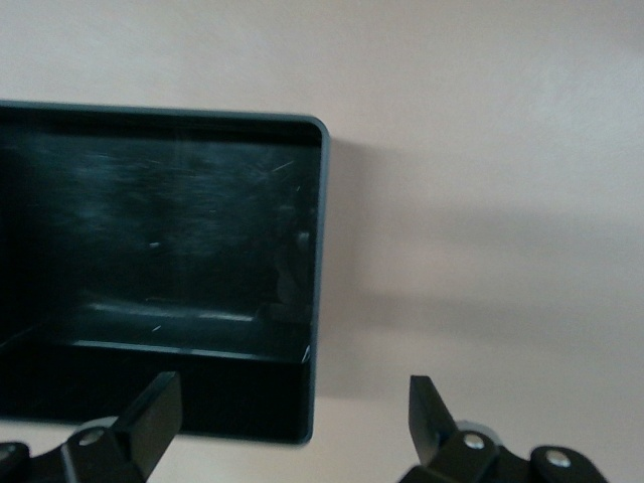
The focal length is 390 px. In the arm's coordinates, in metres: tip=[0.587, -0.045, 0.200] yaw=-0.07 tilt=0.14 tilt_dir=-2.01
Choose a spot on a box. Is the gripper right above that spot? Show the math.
Box: at (162, 228)
Spot straight below the gripper: (321, 255)
Error right in the picture ≈ -0.145 m
Error up in the picture ≈ 0.025 m
Picture right, in the arm's axes = (cos(yaw), sin(yaw)) = (cos(-0.07), sin(-0.07)) = (0.998, -0.070)
Picture up, in the arm's axes = (-sin(yaw), cos(yaw)) = (0.070, 0.998)
Move = error right * picture right + error up * picture up = -0.145 * (0.998, -0.070) + 0.025 * (0.070, 0.998) = (-0.143, 0.035) m
Target = tip + move = (0.587, -0.045) + (-0.143, 0.035) = (0.444, -0.010) m
Distance to move = sqrt((-0.143)^2 + 0.035^2) = 0.147 m
Lined up (within 0.02 m)? 0.147 >= 0.02, so no
